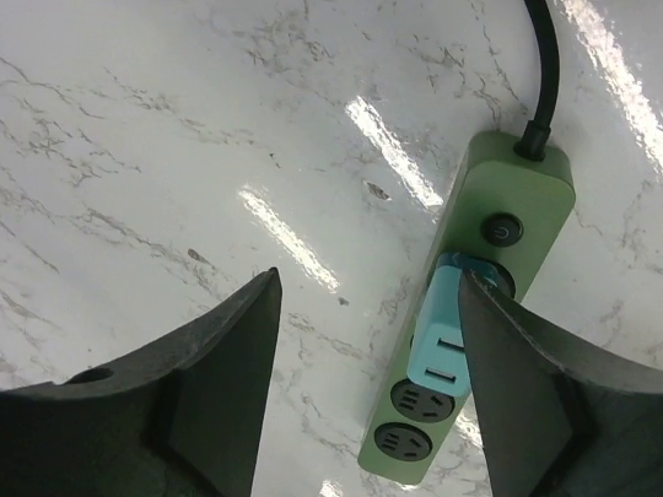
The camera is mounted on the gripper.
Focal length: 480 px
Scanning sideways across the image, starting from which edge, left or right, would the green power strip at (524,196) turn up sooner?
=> right
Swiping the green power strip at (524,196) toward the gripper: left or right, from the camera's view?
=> left
